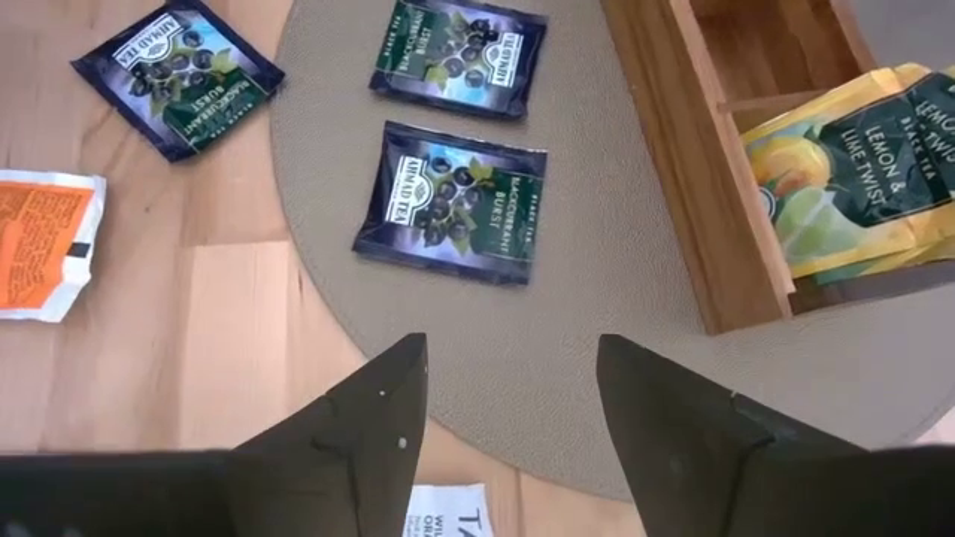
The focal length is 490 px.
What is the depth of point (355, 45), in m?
0.236
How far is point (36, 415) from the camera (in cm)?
18.5
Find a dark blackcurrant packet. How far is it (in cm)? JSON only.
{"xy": [176, 72], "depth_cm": 22.2}
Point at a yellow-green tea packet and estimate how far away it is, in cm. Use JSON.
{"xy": [854, 188], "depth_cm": 17.3}
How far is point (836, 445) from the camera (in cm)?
6.1
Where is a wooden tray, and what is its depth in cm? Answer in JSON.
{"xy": [727, 60], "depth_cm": 24.4}
